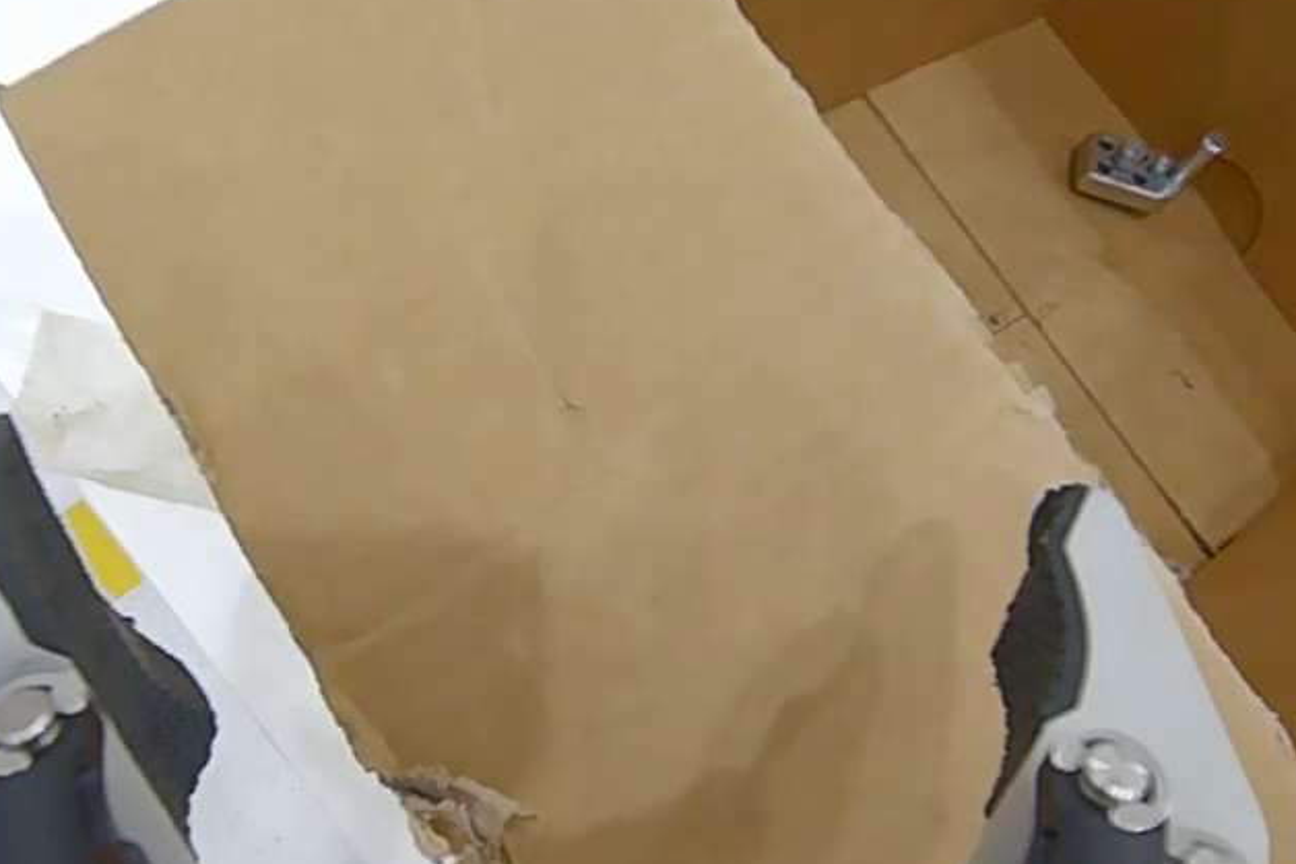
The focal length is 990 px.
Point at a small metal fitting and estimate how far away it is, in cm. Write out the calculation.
Position in the image: (1142, 163)
Edges: (1070, 174), (1202, 174)
Size in the image = 1202 - 1070 = 132 px
True size ≈ 5.4 cm
Distance = focal length · true size / size in the image = 990 · 5.4 / 132 = 40.5 cm
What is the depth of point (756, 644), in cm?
14.5
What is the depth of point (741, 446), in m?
0.153
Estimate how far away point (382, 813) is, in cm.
26.2
